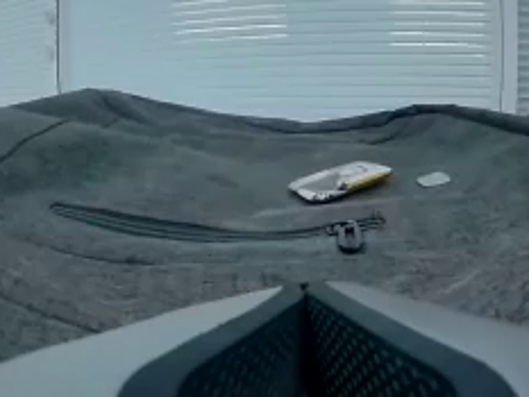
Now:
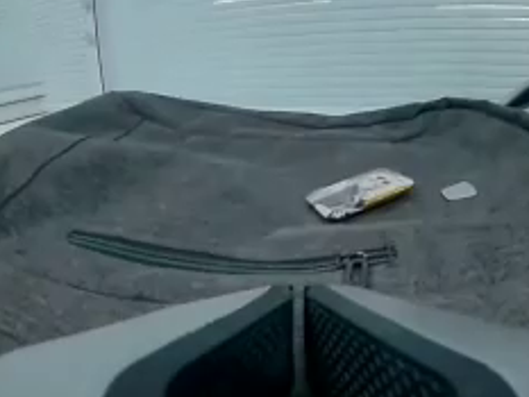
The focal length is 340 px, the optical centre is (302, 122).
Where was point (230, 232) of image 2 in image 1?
[220, 209]
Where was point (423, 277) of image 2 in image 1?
[412, 238]
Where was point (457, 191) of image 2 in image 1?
[432, 179]
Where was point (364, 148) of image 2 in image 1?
[340, 148]
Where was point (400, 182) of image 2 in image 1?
[379, 170]
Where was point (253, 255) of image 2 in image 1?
[241, 227]
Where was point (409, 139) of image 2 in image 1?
[383, 141]
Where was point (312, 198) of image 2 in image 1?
[294, 185]
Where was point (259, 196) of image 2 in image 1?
[242, 184]
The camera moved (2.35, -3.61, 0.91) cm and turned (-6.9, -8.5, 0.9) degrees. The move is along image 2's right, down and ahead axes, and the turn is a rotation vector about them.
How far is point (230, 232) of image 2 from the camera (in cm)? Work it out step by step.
In image 1: (220, 209)
Lens distortion: small
Corrected for the turn = (220, 209) rotated by (6.9, 8.5, -0.9) degrees = (274, 166)
Shift in y = 166 - 232 = -66 px
Pixels from centre = 166 - 122 = 44 px
Depth = (focal length · move down - pixels from centre · move ahead) / shift = (340 · (-3.61) - 44 · 0.91) / (-66) = (-1227.4 - 40.04) / (-66) = -1267.44 / (-66) = 19.2 cm
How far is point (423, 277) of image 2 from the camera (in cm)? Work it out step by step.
In image 1: (412, 238)
Lens distortion: too large to triangulate
Estimated depth ≈ 14.7 cm
